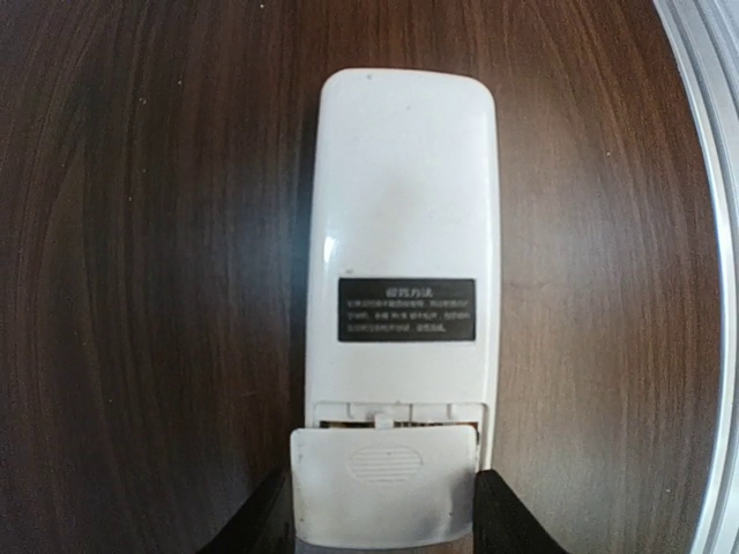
How far away does the thin white plastic battery cover sit from the point where this was shot in centimetres? Roughly is fine.
9 centimeters
teleop here, will the black rectangular label fit between the pads at 4 centimeters open? True or false?
true
Roughly how far is the thin white plastic battery cover at (x=394, y=443) from the black rectangular label at (x=381, y=311) in the actual scene in centimetres? Roughly is fine.
3 centimeters
